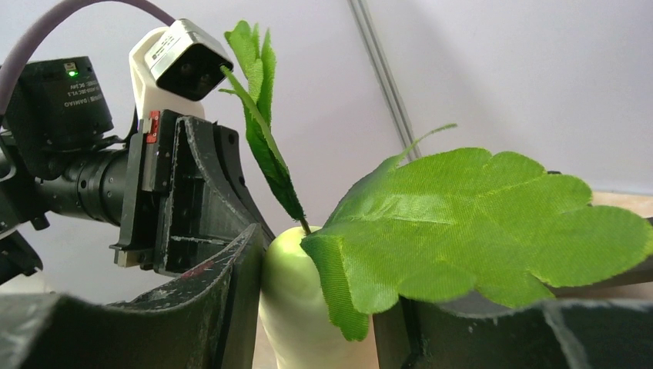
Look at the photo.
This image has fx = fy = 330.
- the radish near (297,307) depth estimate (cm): 11.8
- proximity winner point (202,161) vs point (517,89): point (202,161)
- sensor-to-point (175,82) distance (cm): 21.2
